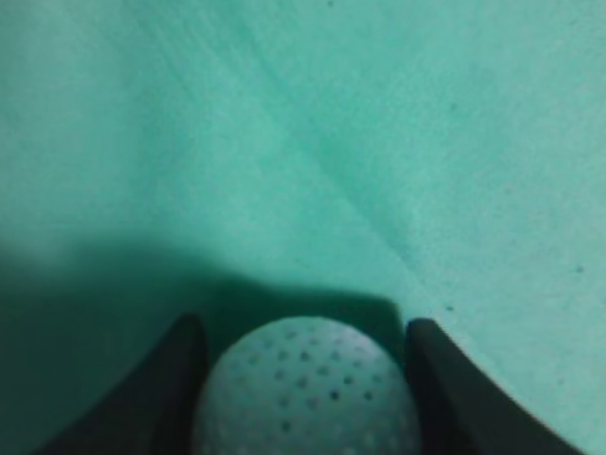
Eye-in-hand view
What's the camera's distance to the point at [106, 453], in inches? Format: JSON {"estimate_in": 2.9}
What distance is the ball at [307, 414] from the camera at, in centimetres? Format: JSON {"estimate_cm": 10.4}
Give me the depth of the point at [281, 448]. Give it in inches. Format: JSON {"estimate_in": 4.0}
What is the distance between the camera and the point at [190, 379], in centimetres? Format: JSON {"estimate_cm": 9.9}
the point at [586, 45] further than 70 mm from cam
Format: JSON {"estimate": true}
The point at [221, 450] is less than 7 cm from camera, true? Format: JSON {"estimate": false}
